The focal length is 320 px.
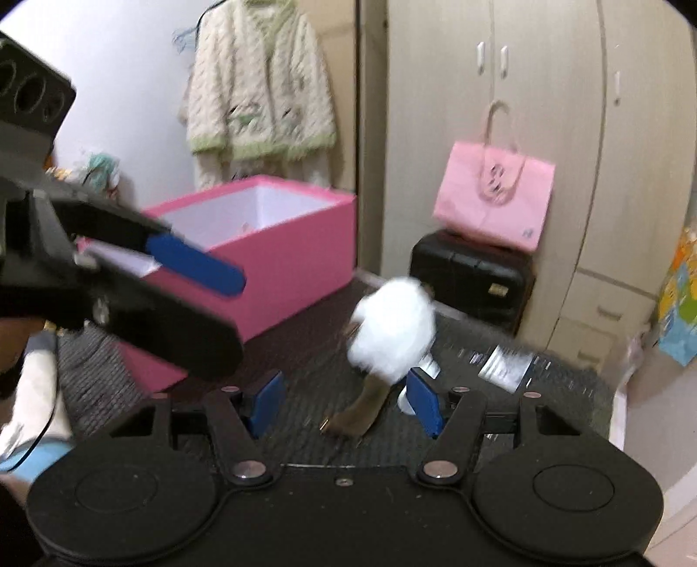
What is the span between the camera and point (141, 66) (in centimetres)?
97.7

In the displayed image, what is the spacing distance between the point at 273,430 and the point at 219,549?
210 mm

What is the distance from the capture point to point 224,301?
0.278m

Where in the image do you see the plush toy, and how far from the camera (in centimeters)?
(394, 334), 25.2 centimeters

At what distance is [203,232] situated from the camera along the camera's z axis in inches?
17.26

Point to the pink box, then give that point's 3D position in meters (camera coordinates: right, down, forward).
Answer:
(283, 262), at (-0.059, -0.040, 0.317)

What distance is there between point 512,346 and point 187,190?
166.2 centimetres

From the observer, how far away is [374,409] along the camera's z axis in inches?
9.33

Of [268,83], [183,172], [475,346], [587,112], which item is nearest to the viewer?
[475,346]

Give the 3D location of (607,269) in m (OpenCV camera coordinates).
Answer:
(0.827, -0.103, 0.765)

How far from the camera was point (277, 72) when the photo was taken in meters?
0.923

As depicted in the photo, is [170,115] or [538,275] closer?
[538,275]

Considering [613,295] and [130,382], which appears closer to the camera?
[130,382]

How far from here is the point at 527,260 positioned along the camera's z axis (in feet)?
2.673

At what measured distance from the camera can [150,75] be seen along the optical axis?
3.397 ft

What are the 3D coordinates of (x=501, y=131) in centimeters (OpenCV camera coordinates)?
(46.8, -50.4, 78.3)

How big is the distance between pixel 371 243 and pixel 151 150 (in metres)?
1.155

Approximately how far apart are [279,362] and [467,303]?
0.698m

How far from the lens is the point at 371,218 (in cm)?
131.4
